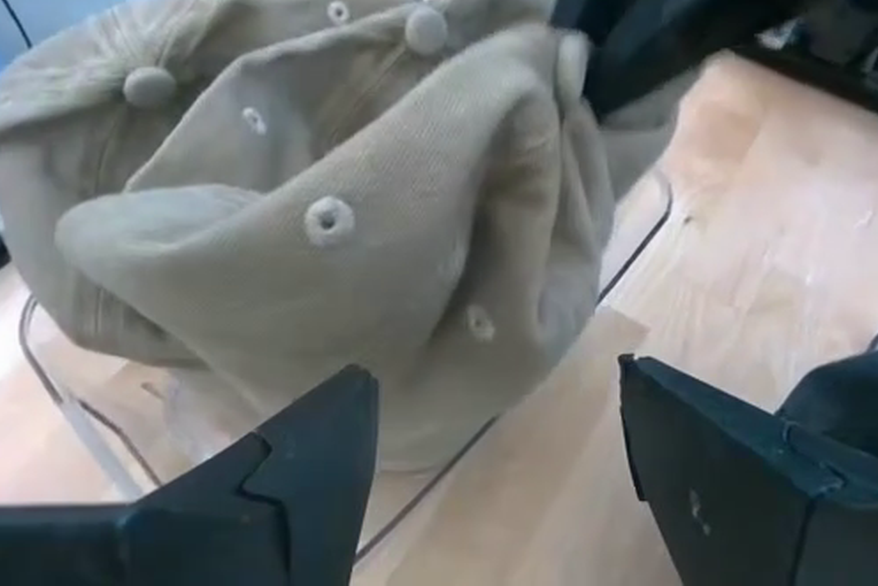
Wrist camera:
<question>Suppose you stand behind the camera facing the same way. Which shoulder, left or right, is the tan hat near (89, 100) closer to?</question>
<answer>Left</answer>
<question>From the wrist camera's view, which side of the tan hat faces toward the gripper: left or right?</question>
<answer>Right</answer>
